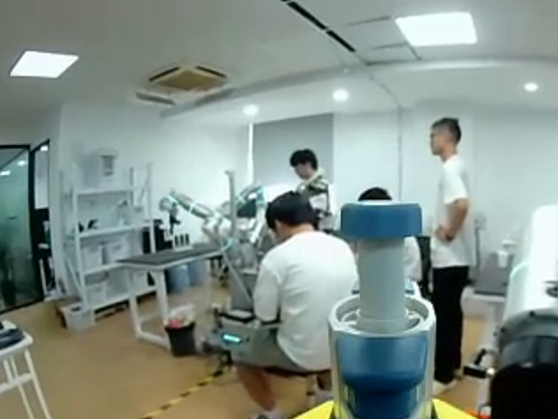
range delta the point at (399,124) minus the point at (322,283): 3.81 m
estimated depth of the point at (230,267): 2.88 m
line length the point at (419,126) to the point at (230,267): 3.60 m
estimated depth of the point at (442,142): 2.20 m
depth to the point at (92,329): 3.62 m
